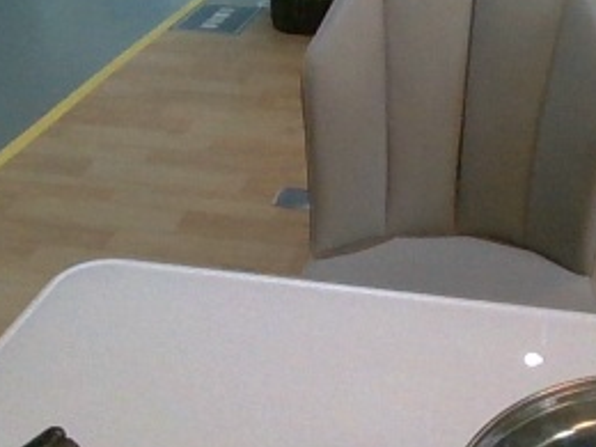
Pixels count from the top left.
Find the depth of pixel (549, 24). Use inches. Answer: Close to 53.0 inches.
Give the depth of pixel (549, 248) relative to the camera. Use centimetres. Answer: Estimated at 141.3 centimetres.
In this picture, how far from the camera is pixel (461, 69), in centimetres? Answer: Approximately 141.8 centimetres.
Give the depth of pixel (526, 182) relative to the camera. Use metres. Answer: About 1.424 metres from the camera.
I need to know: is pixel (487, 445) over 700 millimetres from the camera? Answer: no
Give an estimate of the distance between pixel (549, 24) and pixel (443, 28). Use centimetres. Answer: About 15.8 centimetres.
